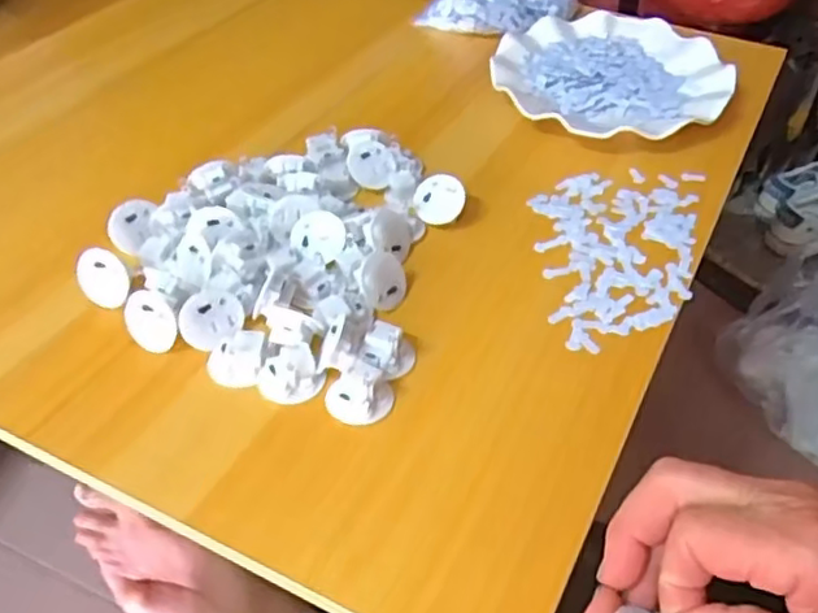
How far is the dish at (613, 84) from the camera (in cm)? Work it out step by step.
Endpoints: (489, 70), (736, 76)
Real size: about 19.5 cm
Size in pixels = sqrt((736 - 489)^2 + (76 - 70)^2) = 247 px
Focal length: about 740 px
Distance = focal length * real size / size in pixels = 740 * 19.5 / 247 = 58.4 cm
